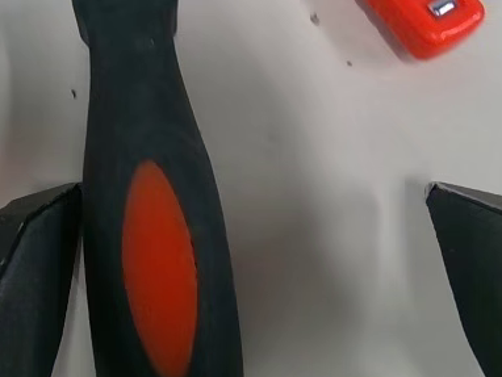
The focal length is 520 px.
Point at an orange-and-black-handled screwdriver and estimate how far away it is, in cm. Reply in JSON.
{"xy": [160, 297], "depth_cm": 8.1}
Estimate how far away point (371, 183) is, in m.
0.109
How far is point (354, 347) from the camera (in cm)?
9.8
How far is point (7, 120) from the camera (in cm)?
10.9
